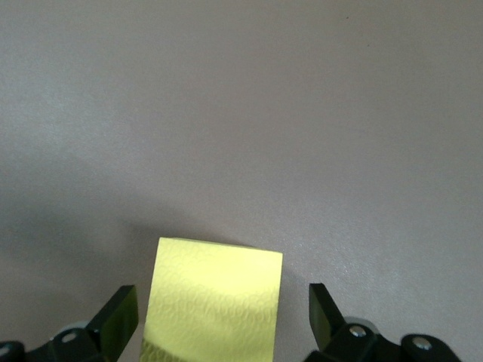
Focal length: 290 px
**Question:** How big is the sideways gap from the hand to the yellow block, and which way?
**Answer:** left 0.003 m

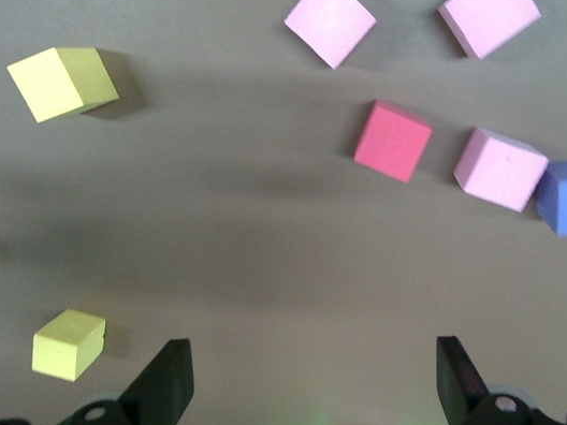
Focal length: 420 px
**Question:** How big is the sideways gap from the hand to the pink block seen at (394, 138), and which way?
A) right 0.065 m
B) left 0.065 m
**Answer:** A

